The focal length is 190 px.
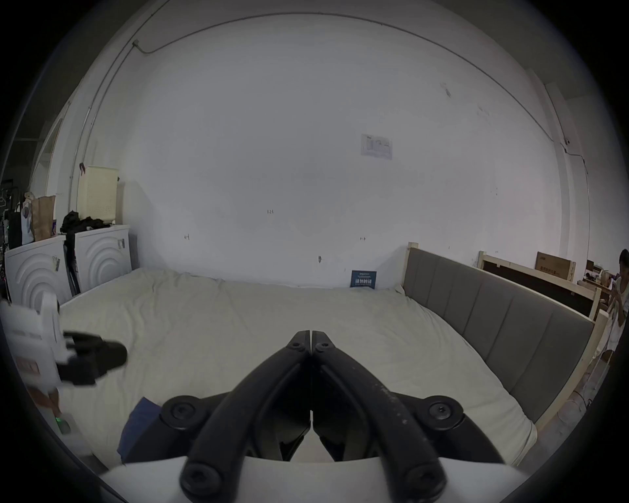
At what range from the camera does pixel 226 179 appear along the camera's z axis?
1.10 m

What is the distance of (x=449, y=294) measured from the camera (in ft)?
2.21

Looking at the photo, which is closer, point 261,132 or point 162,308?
point 162,308

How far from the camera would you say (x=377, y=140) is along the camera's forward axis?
1.08 m

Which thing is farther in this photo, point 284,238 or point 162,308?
point 284,238

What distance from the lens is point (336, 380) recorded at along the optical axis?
0.207ft

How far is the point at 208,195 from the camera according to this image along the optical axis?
1.11m

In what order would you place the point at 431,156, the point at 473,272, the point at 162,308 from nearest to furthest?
the point at 473,272
the point at 162,308
the point at 431,156

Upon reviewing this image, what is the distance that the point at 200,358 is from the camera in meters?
0.44

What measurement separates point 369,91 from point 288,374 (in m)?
1.61

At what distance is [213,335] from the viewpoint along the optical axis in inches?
22.08

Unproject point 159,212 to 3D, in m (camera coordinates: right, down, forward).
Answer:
(-1.227, -0.315, 1.113)

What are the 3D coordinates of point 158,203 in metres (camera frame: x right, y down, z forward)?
(-1.235, -0.388, 1.101)

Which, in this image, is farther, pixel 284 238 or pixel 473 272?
pixel 284 238

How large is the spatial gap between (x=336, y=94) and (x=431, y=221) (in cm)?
115.3

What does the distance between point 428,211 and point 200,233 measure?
5.428 ft

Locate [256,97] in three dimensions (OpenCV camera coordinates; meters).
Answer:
(-0.417, -1.111, 0.989)

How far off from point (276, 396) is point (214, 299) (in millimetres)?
939

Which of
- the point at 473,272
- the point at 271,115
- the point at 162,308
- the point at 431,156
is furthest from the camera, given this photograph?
the point at 431,156

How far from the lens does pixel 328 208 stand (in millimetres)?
1157

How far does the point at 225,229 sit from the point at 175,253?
1.637 ft

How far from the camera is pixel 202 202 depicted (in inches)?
44.04
